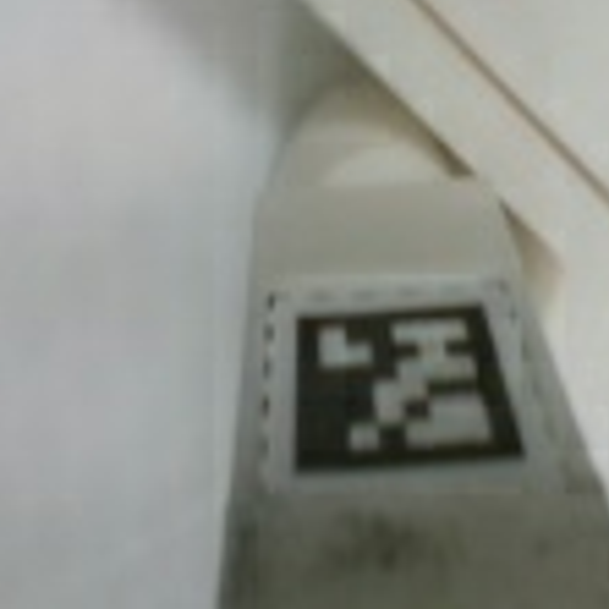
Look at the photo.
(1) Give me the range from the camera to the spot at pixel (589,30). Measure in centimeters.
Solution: 11.4 centimetres
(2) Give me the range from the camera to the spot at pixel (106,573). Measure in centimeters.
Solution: 15.5 centimetres
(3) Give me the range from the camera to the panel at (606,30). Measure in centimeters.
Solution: 11.4 centimetres
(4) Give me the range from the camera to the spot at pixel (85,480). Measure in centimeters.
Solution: 15.1 centimetres
